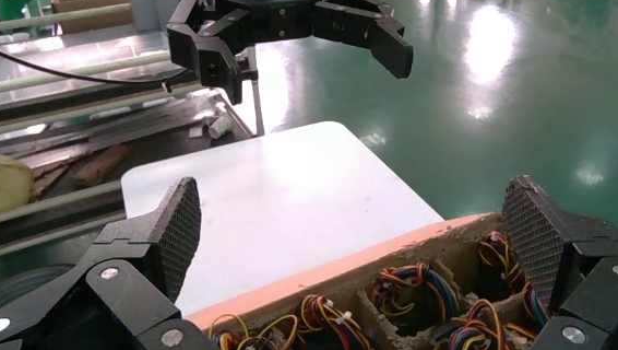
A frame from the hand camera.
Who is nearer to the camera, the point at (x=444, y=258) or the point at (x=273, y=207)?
The point at (x=444, y=258).
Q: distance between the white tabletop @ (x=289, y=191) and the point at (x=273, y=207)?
59mm.
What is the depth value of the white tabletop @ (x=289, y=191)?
970mm.
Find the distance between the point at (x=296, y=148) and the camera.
1113mm.
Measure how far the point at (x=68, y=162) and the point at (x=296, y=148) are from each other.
1044mm.
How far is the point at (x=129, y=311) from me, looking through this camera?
89mm.
